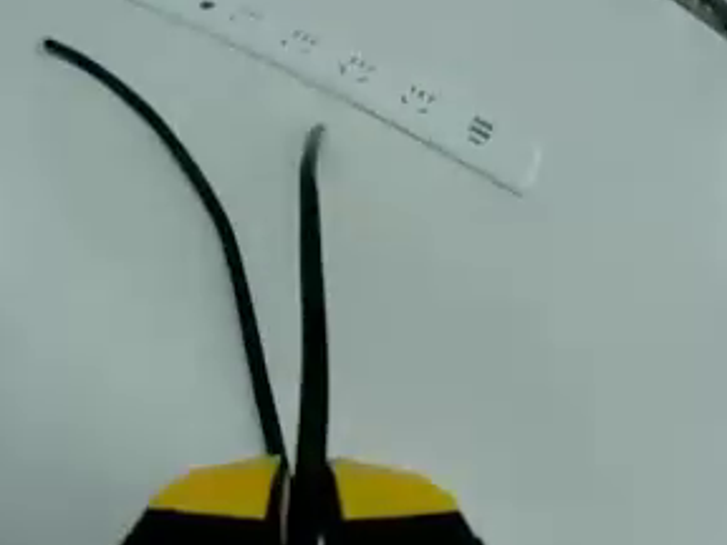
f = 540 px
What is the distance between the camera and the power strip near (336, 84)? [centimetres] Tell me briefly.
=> Estimated at 29.8 cm.
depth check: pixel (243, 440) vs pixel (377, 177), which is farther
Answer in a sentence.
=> I'd go with pixel (377, 177).
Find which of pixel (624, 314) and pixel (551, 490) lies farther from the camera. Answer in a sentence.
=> Pixel (624, 314) is deeper.
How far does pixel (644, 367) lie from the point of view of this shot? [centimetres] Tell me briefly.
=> 24.4 cm from the camera.
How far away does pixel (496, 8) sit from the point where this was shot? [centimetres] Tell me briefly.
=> Somewhere near 41.3 cm.
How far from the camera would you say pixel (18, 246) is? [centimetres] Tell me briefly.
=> 19.3 cm, roughly.
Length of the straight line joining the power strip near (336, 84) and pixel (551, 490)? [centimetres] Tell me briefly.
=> Best guess: 24.3 cm.
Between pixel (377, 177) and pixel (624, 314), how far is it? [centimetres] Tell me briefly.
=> Around 15.1 cm, point to point.
